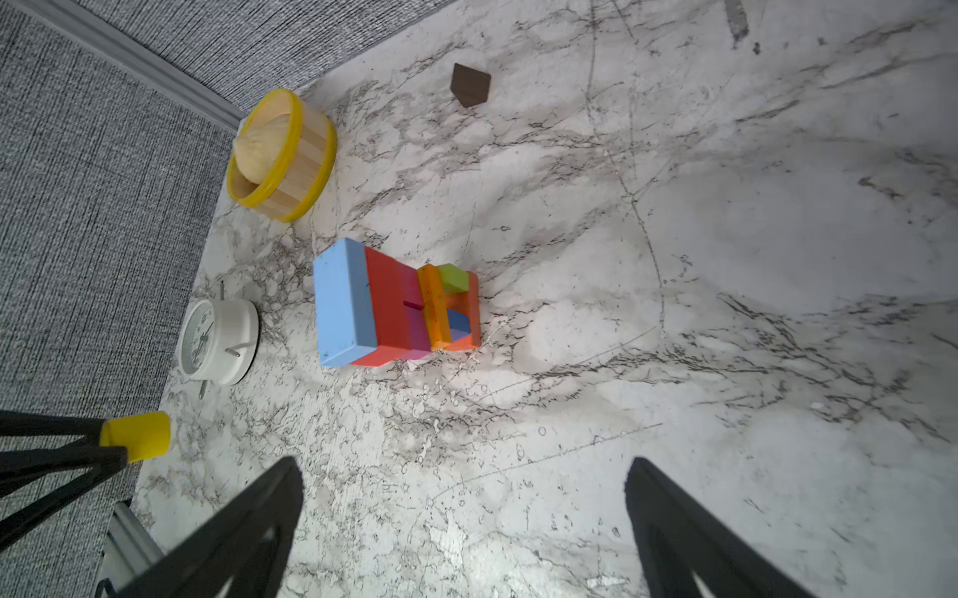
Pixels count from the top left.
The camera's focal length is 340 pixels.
Prompt: Spatially speaking, is the gripper on the right-hand side of the blue block at [341, 279]?
Options: No | Yes
Response: Yes

Prompt: Picture-wise, is the dark brown block at [470, 81] up or down from the blue block at [341, 279]?
Options: down | up
Response: up

Prompt: Will the fingertips stop short of the dark brown block at [470, 81] if the gripper is pushed forward 20 cm?
Options: Yes | No
Response: Yes

Prompt: Does sliding the dark brown block at [470, 81] across to the blue block at [341, 279] bring it closer to the camera or take it farther from the camera?
Options: farther | closer
Response: closer

